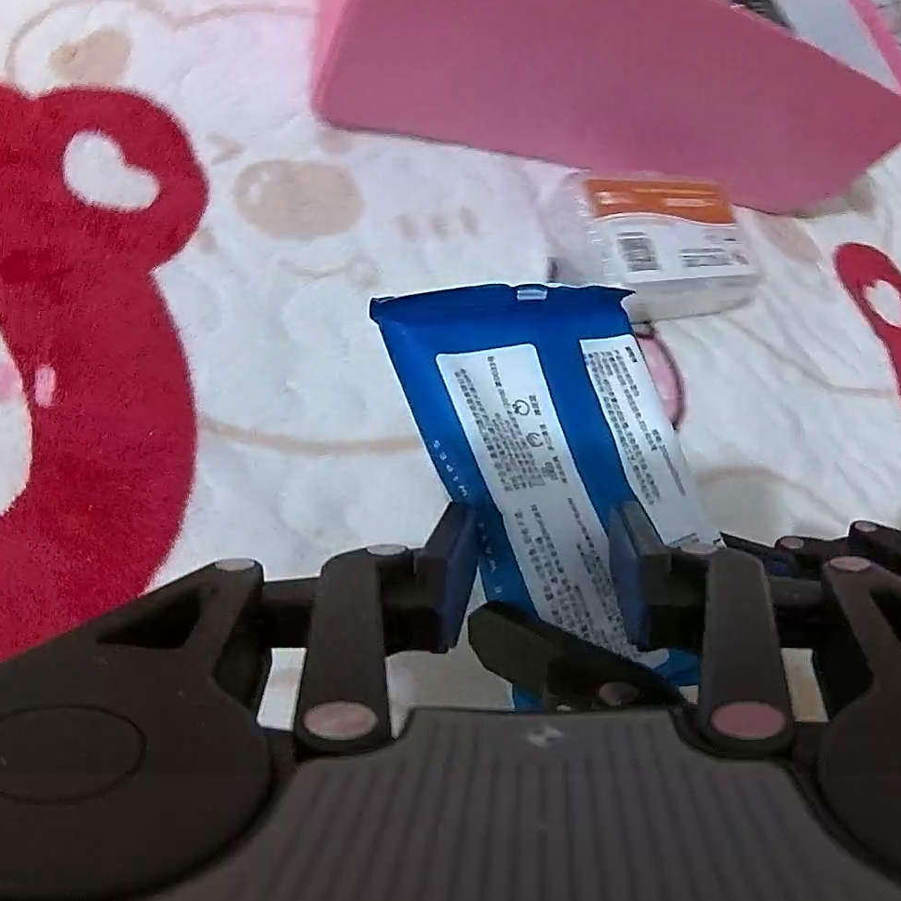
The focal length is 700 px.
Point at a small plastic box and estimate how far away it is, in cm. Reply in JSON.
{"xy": [660, 238], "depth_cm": 27.6}
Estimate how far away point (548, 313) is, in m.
0.193
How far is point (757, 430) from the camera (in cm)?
29.7
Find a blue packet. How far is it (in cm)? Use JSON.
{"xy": [531, 390], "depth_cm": 17.9}
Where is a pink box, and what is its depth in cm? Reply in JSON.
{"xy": [463, 24], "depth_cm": 21.9}
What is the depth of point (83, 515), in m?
0.161
